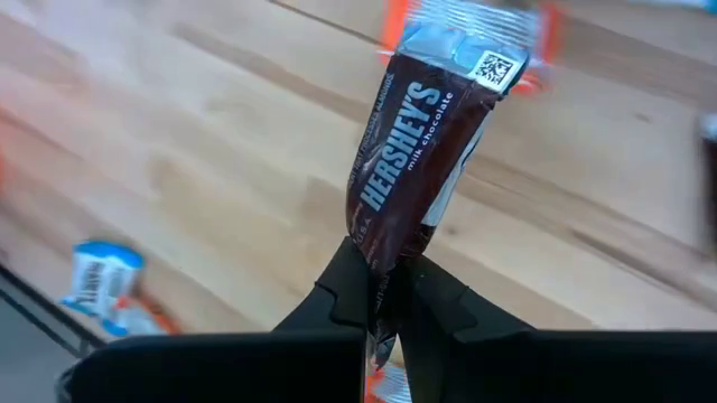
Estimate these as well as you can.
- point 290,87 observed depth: 225mm.
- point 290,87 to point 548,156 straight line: 151mm.
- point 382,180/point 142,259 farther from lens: Point 142,259.
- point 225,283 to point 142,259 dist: 90mm.
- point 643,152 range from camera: 168mm.
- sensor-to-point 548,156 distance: 183mm.
